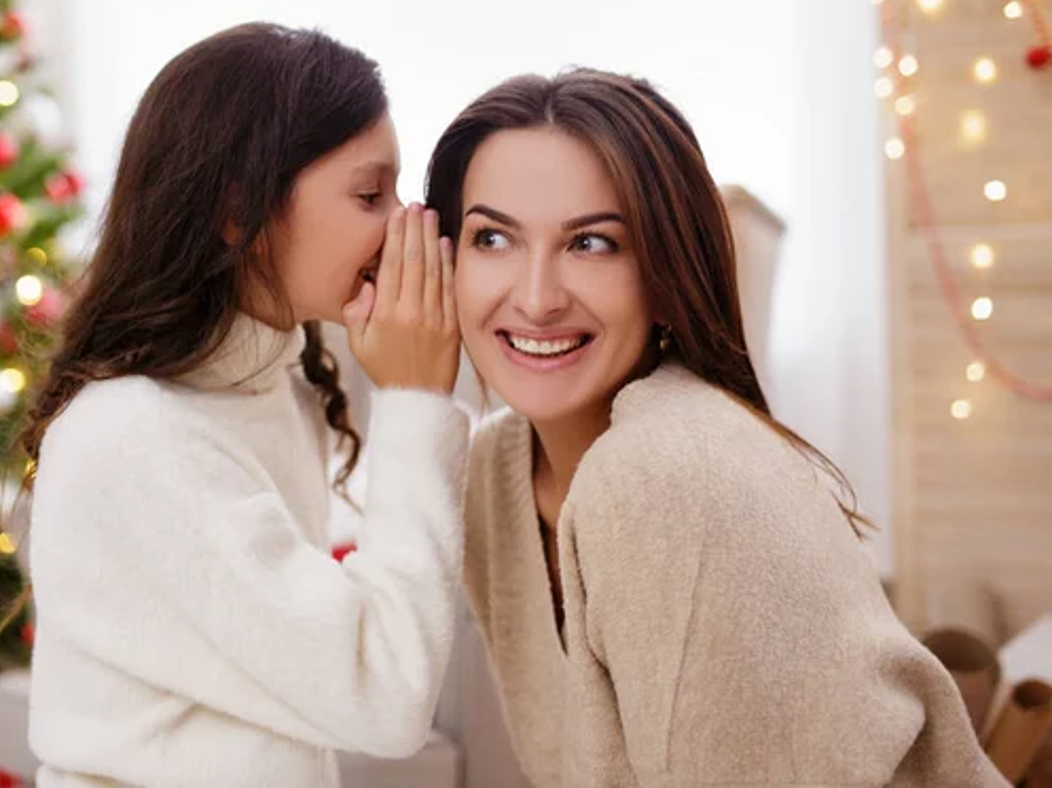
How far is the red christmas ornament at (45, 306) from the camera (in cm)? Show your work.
Edges: (47, 286), (47, 326)
Physical span ~ 8.8 cm
Span in the image = 326 - 286 = 40 px
Focal length ~ 1320 px
Distance = focal length * physical span / span in the image = 1320 * 8.8 / 40 = 290.4 cm
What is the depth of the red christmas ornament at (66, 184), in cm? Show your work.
Edges: (45, 186), (82, 186)
Physical span ~ 8.8 cm
Span in the image = 82 - 45 = 37 px
Distance = focal length * physical span / span in the image = 1320 * 8.8 / 37 = 313.9 cm
